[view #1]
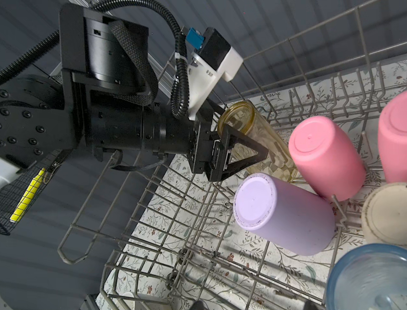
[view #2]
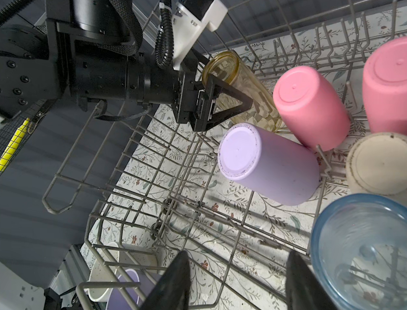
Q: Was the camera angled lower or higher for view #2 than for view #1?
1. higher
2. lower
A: 2. lower
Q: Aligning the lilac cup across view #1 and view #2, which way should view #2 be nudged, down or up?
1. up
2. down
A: 2. down
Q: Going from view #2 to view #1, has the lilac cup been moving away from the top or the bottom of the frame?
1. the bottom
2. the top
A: 2. the top
